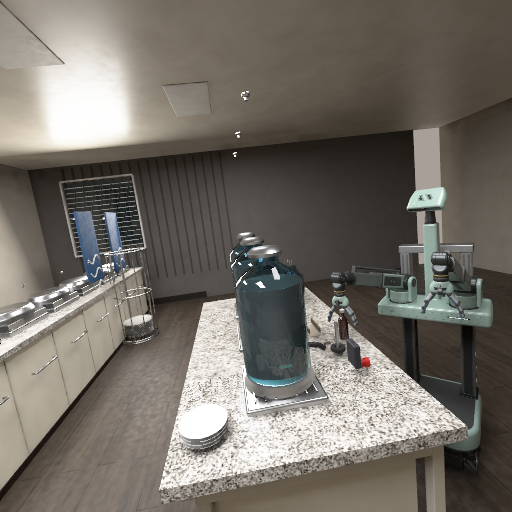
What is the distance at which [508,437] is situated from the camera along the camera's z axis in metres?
1.90

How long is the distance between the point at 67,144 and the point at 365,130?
5288 millimetres

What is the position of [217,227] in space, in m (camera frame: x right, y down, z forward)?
(-0.811, -0.600, 6.105)

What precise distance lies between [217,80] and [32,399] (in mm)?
3283

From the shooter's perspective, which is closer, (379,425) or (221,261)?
(379,425)

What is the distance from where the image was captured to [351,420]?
1.07 meters

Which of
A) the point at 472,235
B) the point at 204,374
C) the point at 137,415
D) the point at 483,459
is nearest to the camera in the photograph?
the point at 204,374

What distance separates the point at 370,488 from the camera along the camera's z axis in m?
1.11

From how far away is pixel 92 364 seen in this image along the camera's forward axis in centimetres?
332.2

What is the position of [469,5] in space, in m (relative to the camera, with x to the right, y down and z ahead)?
(1.624, -1.905, 2.205)

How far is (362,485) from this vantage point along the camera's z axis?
3.639 ft

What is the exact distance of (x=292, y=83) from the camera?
3.19 m

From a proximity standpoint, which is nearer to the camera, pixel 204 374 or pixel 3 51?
pixel 204 374

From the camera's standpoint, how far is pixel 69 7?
1.74 meters

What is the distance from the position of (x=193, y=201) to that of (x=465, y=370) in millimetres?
5212

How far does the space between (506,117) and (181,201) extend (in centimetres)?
598.7

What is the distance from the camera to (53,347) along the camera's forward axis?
267.7cm

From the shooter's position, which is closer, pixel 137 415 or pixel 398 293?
pixel 398 293

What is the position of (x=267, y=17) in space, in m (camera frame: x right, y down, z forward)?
(0.081, -1.689, 2.053)

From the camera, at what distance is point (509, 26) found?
2.58 m

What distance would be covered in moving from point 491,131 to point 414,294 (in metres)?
5.26

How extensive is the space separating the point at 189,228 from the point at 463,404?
5210 millimetres

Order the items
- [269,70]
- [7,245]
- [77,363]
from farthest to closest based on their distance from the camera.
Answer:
[7,245] > [77,363] > [269,70]
